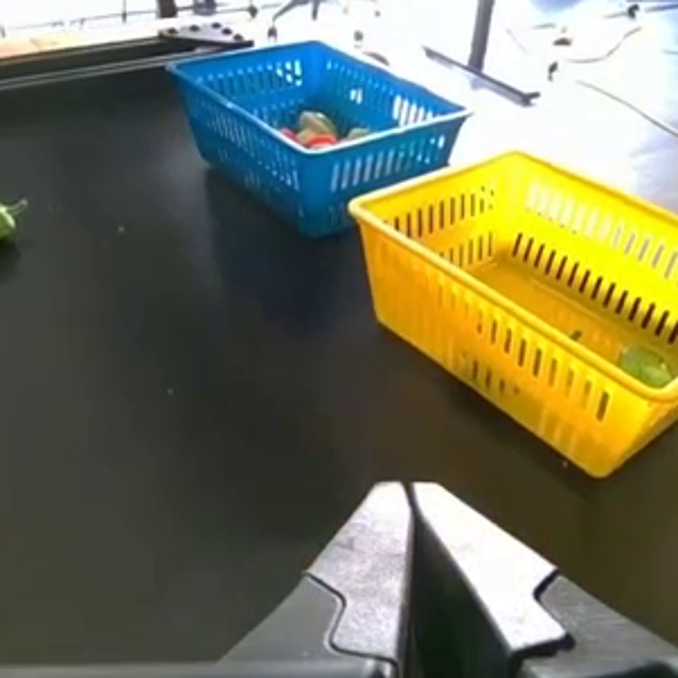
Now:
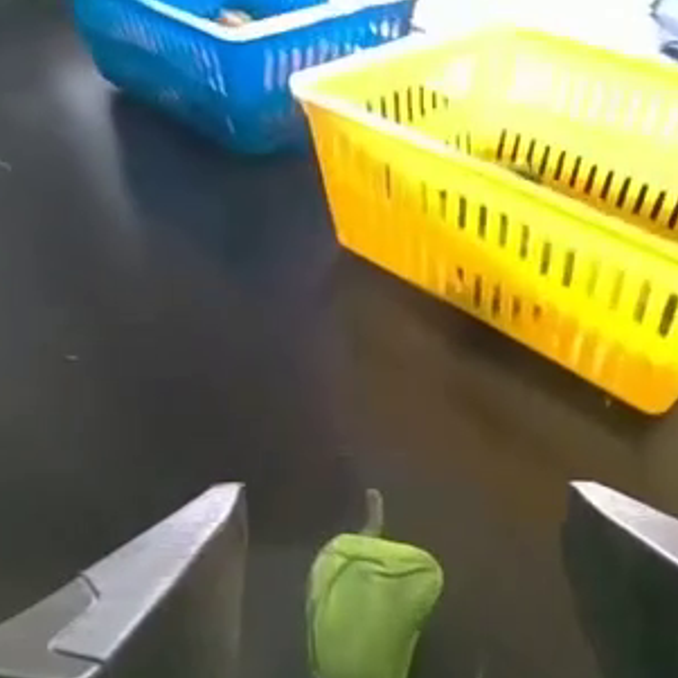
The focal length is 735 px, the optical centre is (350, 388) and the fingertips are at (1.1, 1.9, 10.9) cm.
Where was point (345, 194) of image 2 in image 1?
[383, 285]
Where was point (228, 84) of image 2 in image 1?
[301, 183]
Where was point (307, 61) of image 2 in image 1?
[367, 167]
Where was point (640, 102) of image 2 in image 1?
[625, 228]
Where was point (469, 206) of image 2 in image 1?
[471, 309]
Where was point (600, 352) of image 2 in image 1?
[559, 426]
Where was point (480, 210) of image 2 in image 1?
[478, 313]
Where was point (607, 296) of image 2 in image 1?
[562, 387]
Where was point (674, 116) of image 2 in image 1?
[649, 241]
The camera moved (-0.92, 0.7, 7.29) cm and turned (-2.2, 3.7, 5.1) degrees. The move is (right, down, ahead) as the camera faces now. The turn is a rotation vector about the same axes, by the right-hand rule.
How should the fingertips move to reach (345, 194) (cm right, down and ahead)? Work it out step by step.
Same point in image 1: (383, 285)
Lens distortion: small
Corrected for the turn = (383, 285) rotated by (2.2, -3.7, -5.1) degrees = (325, 256)
Parallax in y = 256 - 194 = 62 px
Pixels from centre = 256 - 388 = -132 px
Depth = (focal length · move down - pixels from centre · move ahead) / parallax = (735 · 0.7 - (-132) · 7.29) / 62 = (514.5 - (-962.28)) / 62 = 1476.78 / 62 = 23.8 cm
Right of the camera = (x - centre x) · depth / focal length = (345 - 350) · 23.8 / 735 = -0.2 cm
Down from the camera = (y - centre y) · depth / focal length = (194 - 388) · 23.8 / 735 = -6.3 cm
Offset = (right, down, depth) - fingertips = (-0.2, -6.3, 23.8) - (1.1, 1.9, 10.9) = (-1.3, -8.2, 12.9) cm
Between the fingers? no
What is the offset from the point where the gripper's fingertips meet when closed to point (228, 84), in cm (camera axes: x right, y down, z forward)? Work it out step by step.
Same point in image 1: (301, 183)
Lens distortion: small
Corrected for the turn = (301, 183) rotated by (2.2, -3.7, -5.1) degrees = (233, 158)
Parallax in y = 158 - 84 = 74 px
Pixels from centre = 158 - 388 = -230 px
Depth = (focal length · move down - pixels from centre · move ahead) / parallax = (735 · 0.7 - (-230) · 7.29) / 74 = (514.5 - (-1676.7)) / 74 = 2191.2 / 74 = 29.6 cm
Right of the camera = (x - centre x) · depth / focal length = (228 - 350) · 29.6 / 735 = -4.9 cm
Down from the camera = (y - centre y) · depth / focal length = (84 - 388) · 29.6 / 735 = -12.2 cm
Offset = (right, down, depth) - fingertips = (-4.9, -12.2, 29.6) - (1.1, 1.9, 10.9) = (-6.0, -14.1, 18.7) cm
Between the fingers? no
